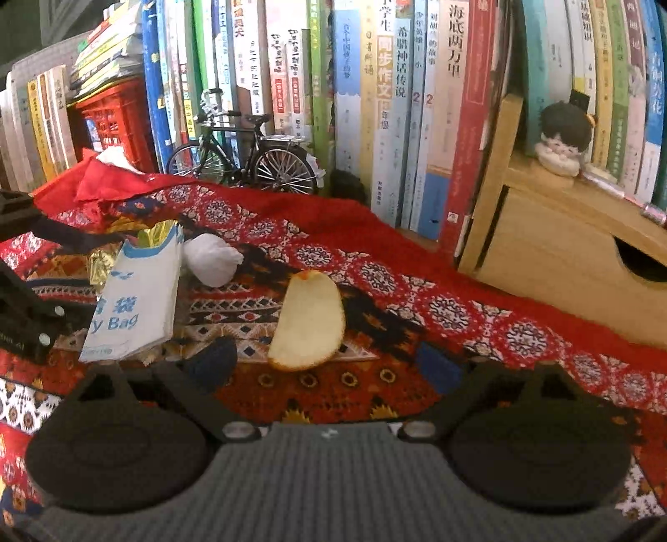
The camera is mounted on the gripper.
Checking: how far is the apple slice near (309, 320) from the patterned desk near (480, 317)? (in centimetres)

10.6

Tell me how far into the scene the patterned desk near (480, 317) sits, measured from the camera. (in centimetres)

17.7

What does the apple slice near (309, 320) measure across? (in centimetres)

3.8

